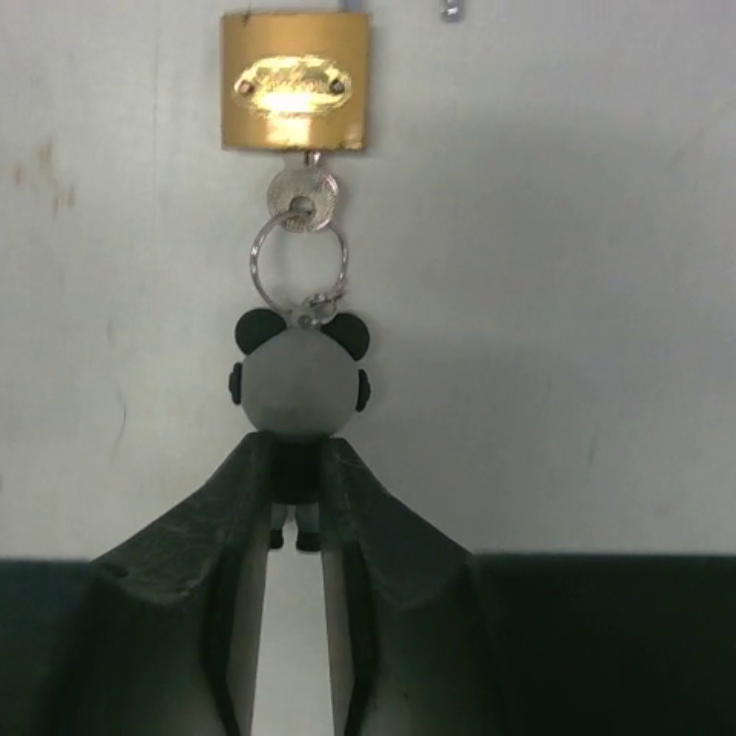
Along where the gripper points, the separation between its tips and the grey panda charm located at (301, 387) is 0.6 cm.
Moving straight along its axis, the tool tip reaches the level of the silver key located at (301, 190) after 4.2 cm.
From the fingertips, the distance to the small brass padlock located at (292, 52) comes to 8.2 cm.
